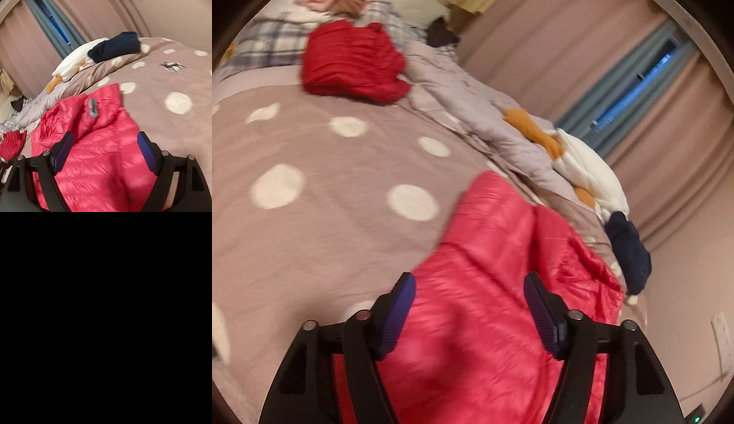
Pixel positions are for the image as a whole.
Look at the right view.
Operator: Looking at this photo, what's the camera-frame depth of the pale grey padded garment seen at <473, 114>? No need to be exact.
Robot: Around 584 mm.
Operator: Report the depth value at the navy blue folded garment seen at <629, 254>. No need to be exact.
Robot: It's roughly 551 mm from the lens.
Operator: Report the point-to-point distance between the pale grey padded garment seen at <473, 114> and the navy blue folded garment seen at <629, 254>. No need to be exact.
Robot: 728 mm or so.
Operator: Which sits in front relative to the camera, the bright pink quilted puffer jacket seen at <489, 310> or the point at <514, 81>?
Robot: The bright pink quilted puffer jacket seen at <489, 310> is closer to the camera.
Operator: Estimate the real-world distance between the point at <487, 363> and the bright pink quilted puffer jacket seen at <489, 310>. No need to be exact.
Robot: My estimate is 59 mm.
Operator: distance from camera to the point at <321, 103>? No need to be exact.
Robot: Looks like 258 mm.
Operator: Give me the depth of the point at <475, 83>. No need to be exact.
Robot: 925 mm.
